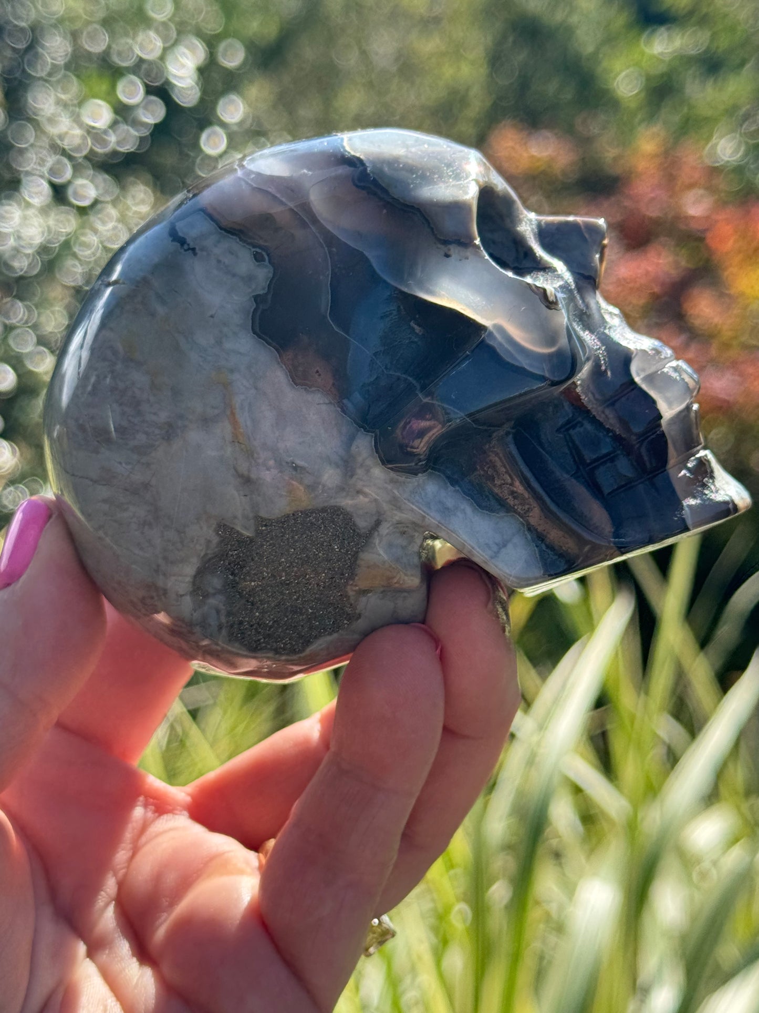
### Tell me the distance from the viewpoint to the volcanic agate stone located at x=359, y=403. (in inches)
Roughly 7.2 inches from the viewpoint.

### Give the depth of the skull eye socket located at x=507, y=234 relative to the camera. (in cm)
Estimated at 19.8 centimetres.

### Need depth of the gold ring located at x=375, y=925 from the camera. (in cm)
22.3 centimetres, roughly.

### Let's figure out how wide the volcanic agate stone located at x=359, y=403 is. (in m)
0.083 metres or so.

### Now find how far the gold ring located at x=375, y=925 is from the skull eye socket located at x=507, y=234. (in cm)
My estimate is 10.6 centimetres.

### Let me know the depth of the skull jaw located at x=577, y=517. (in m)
It's about 0.193 metres away.

